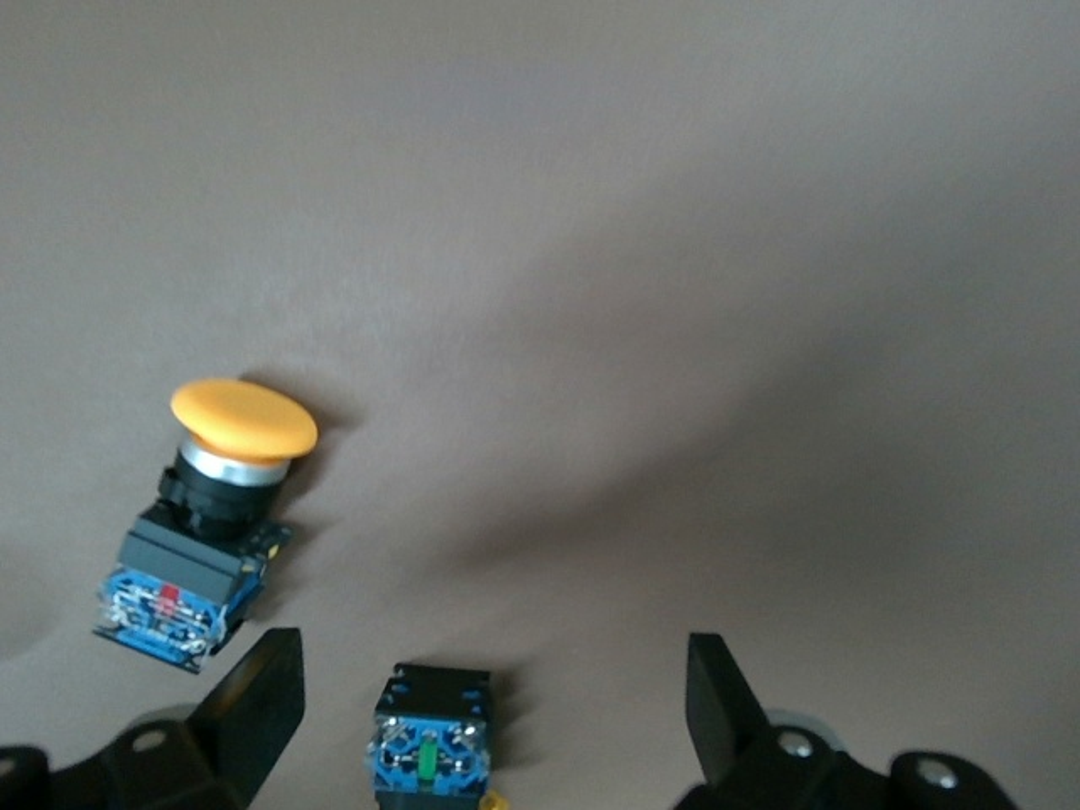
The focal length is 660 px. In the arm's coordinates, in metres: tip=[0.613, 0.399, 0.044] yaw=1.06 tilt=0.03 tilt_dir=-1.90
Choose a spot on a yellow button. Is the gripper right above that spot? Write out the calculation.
Yellow button: pixel (242, 421)
Going straight down, the gripper lands at: (514, 572)
Offset right in the picture ≈ -0.072 m
Offset up in the picture ≈ 0.055 m
Picture right, in the arm's axes = (cos(yaw), sin(yaw)) = (cos(1.06), sin(1.06)) = (0.489, 0.872)
Picture up, in the arm's axes = (-sin(yaw), cos(yaw)) = (-0.872, 0.489)
Move = offset right × picture right + offset up × picture up = -0.072 × (0.489, 0.872) + 0.055 × (-0.872, 0.489) = (-0.083, -0.036) m
New position = tip + move = (0.613, 0.399) + (-0.083, -0.036) = (0.530, 0.363) m
Length of the move = √((-0.083)² + (-0.036)²) = 0.090 m
Lined up (within 0.02 m)? 0.090 ≥ 0.02, so no
